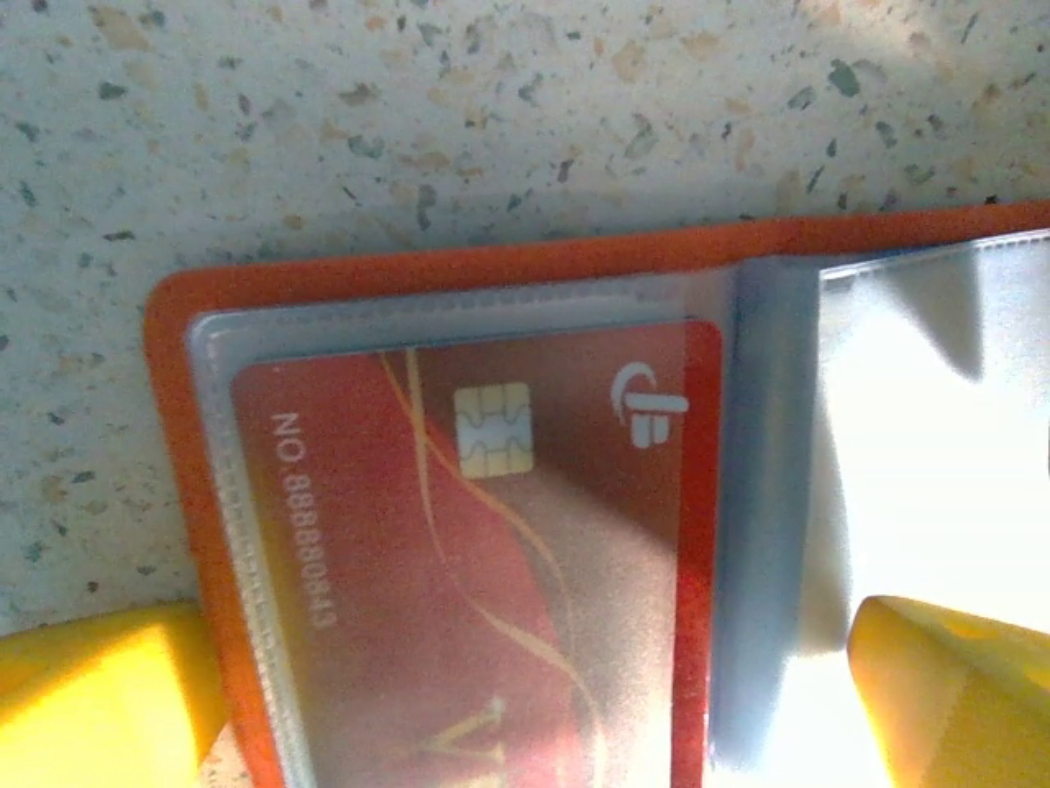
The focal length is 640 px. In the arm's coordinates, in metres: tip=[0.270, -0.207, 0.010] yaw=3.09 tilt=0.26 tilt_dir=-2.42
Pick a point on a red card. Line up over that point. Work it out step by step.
Red card: pixel (476, 542)
Going straight down, the gripper lands at: (533, 627)
Offset right in the image ≈ -0.009 m
Offset up in the image ≈ 0.020 m
Image right, in the arm's axes = (cos(yaw), sin(yaw)) = (cos(3.09), sin(3.09)) = (-0.999, 0.052)
Image up, in the arm's axes = (-sin(yaw), cos(yaw)) = (-0.052, -0.999)
Move = offset right × image right + offset up × image up = -0.009 × (-0.999, 0.052) + 0.020 × (-0.052, -0.999) = (0.008, -0.020) m
Target = tip + move = (0.270, -0.207) + (0.008, -0.020) = (0.278, -0.227) m
Distance to move = √(0.008² + (-0.020)²) = 0.022 m
Lined up already (within 0.02 m)? 0.022 ≥ 0.02, so no
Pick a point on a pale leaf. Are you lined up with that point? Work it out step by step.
Pale leaf: pixel (919, 427)
Going straight down, the gripper lands at: (533, 627)
Offset right in the image ≈ 0.052 m
Offset up in the image ≈ 0.030 m
Image right, in the arm's axes = (cos(yaw), sin(yaw)) = (cos(3.09), sin(3.09)) = (-0.999, 0.052)
Image up, in the arm's axes = (-sin(yaw), cos(yaw)) = (-0.052, -0.999)
Move = offset right × image right + offset up × image up = 0.052 × (-0.999, 0.052) + 0.030 × (-0.052, -0.999) = (-0.054, -0.027) m
Target = tip + move = (0.270, -0.207) + (-0.054, -0.027) = (0.216, -0.234) m
Distance to move = √((-0.054)² + (-0.027)²) = 0.060 m
Lined up (within 0.02 m)? 0.060 ≥ 0.02, so no
